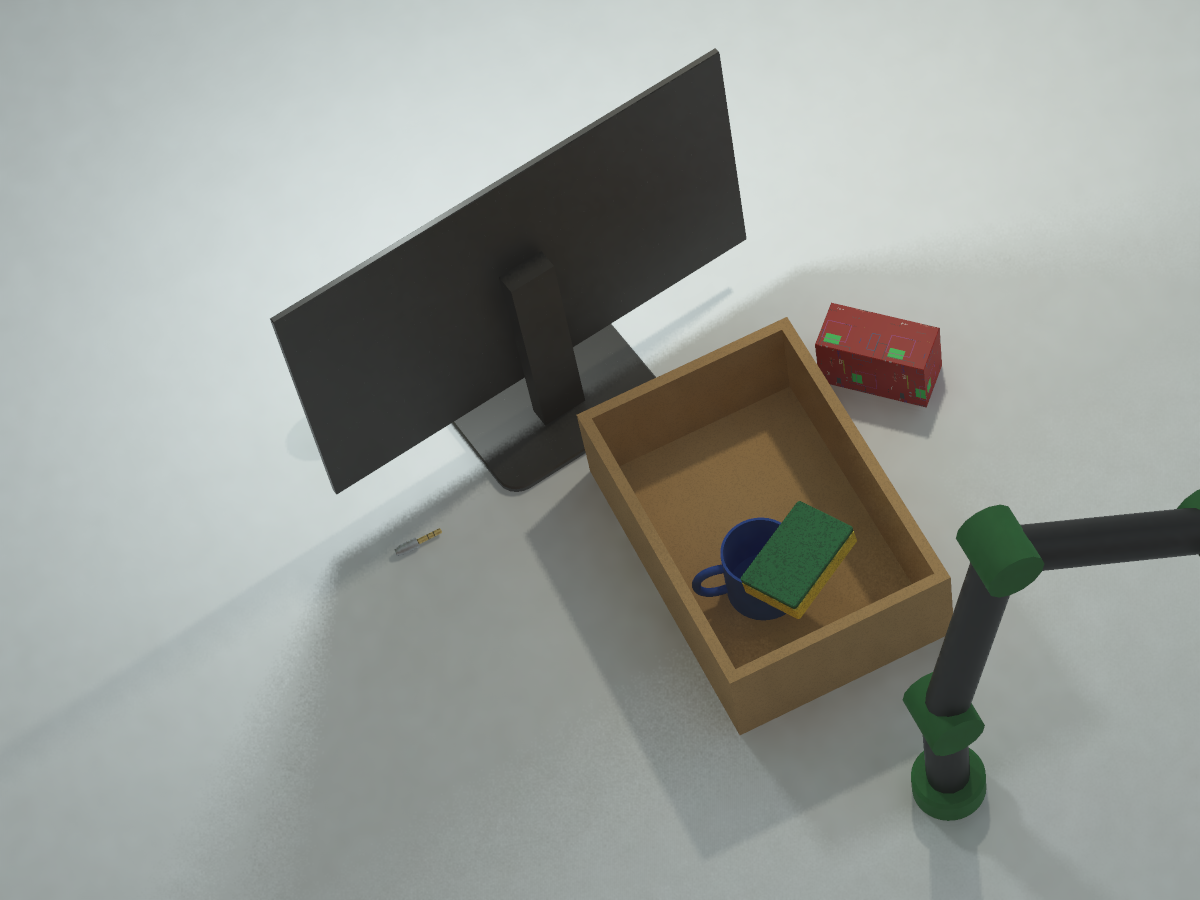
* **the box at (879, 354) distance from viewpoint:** 12 feet
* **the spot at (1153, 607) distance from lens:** 12 feet
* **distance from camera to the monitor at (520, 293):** 12 feet
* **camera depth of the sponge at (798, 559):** 12 feet
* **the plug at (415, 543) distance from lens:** 12 feet
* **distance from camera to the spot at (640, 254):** 12 feet
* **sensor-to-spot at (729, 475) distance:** 12 feet
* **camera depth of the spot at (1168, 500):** 12 feet
